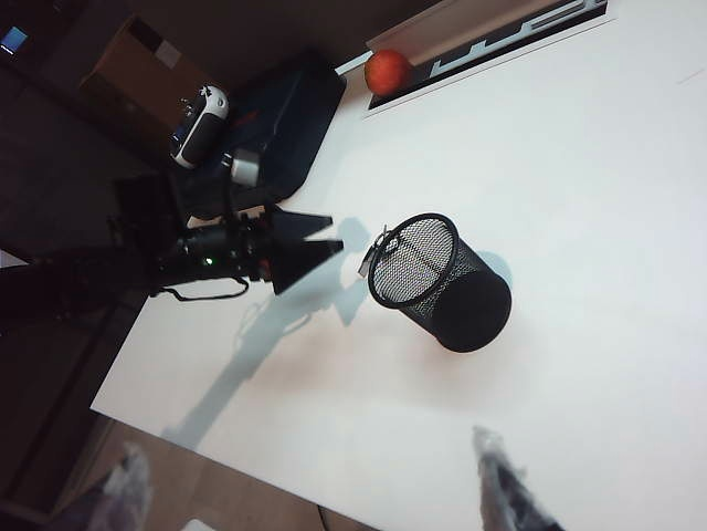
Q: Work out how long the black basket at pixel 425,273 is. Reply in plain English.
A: 12.9 cm or so.
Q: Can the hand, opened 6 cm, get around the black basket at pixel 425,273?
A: no
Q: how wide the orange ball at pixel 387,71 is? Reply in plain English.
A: That'd be about 6.9 cm.
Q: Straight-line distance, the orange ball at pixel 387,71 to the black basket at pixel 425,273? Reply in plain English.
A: Somewhere around 43.4 cm.
